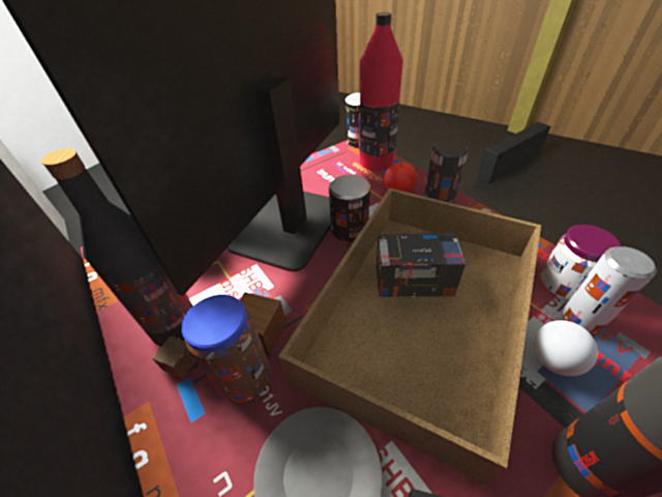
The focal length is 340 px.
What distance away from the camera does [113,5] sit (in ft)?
0.94

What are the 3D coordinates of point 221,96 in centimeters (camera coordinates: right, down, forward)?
(-13.7, -19.1, 43.0)

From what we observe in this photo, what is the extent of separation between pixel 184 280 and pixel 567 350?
0.49 meters

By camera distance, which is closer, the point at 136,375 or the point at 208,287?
the point at 136,375

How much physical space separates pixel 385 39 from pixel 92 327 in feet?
2.37

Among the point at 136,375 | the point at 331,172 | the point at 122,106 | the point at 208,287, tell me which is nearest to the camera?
the point at 122,106

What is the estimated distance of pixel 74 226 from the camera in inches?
86.07

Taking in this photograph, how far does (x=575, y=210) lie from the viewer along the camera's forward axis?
80.50 inches

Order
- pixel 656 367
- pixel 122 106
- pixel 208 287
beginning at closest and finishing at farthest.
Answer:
pixel 656 367
pixel 122 106
pixel 208 287

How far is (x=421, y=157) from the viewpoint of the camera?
254.9 centimetres

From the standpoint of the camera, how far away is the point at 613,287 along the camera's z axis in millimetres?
425

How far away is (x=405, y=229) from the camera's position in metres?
0.67

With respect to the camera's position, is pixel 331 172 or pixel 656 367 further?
pixel 331 172

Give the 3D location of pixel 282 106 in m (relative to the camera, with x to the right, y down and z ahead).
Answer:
(-0.072, -0.214, 0.514)

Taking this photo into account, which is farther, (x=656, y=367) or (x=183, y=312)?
(x=183, y=312)

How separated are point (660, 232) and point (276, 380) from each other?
2374mm

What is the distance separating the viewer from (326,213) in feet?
2.32

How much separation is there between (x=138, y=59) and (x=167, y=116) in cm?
5.8

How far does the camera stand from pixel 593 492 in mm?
345

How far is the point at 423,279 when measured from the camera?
523mm

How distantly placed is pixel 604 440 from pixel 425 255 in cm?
28.2

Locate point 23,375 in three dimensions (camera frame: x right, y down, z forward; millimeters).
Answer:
(-279, 115, 310)

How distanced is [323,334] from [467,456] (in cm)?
23.9
